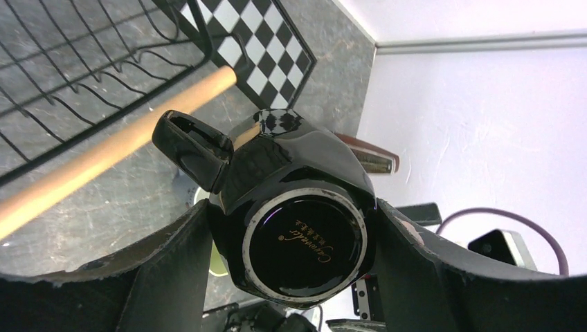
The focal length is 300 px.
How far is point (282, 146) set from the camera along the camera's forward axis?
12.2 centimetres

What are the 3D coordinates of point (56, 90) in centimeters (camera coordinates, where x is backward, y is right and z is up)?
(-34.0, -27.8, 8.7)

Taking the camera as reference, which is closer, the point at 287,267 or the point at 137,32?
the point at 287,267

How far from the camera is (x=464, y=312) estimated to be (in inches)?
2.46

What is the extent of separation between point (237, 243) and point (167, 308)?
1.28 inches

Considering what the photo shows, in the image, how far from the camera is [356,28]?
0.785m

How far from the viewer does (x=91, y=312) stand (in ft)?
0.178

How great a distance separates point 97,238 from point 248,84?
1.051 feet

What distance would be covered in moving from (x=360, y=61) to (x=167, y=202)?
63.3 centimetres

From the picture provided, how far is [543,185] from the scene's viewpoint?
0.658 meters

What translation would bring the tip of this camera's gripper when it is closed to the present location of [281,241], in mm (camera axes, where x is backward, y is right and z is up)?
(37, -4, -9)

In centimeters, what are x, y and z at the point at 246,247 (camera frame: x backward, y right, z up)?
(-11.0, -1.9, -3.0)

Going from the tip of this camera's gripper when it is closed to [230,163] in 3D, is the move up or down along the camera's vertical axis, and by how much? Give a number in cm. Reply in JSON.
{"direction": "up", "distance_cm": 2.0}

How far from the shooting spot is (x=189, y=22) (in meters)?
0.408

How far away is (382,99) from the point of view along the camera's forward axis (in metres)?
0.905

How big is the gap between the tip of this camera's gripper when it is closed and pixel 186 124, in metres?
0.069

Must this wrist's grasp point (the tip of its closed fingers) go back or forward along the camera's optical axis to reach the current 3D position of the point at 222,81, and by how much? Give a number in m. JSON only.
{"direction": "forward", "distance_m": 0.126}

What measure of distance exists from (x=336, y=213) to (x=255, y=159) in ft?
0.127

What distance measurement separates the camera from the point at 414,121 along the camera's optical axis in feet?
2.759

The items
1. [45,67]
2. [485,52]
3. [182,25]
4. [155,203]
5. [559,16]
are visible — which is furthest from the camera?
[485,52]

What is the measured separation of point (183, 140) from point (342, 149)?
0.076 metres

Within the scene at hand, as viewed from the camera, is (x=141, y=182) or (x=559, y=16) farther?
(x=559, y=16)

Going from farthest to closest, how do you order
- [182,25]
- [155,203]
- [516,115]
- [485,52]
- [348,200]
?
[485,52] > [516,115] > [155,203] > [182,25] > [348,200]

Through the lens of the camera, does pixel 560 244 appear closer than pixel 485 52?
Yes

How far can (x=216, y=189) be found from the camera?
0.129 m

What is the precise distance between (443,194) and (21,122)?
82.5 cm

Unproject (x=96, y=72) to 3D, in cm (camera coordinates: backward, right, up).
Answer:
(-36.6, -25.0, 11.6)
